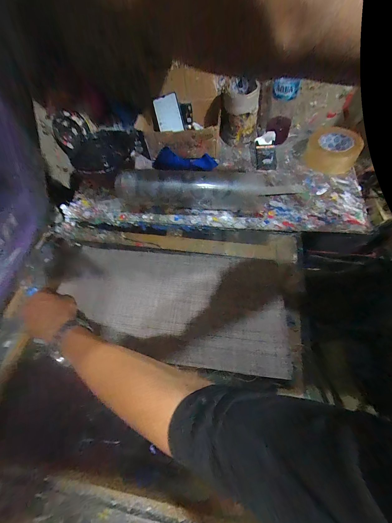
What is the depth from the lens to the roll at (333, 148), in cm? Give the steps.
Opposite edges: (304, 151), (362, 150)
Actual span parallel to the image plane ≈ 14.9 cm
Span in pixels = sqrt((362 - 304)^2 + (151 - 150)^2) = 58 px
Focal length ≈ 220 px
Depth = focal length * actual span / span in pixels = 220 * 14.9 / 58 = 56.5 cm
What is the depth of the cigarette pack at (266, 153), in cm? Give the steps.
Opposite edges: (266, 131), (267, 170)
Actual span parallel to the image plane ≈ 10.7 cm
Span in pixels = sqrt((267 - 266)^2 + (170 - 131)^2) = 39 px
Depth = focal length * actual span / span in pixels = 220 * 10.7 / 39 = 60.4 cm
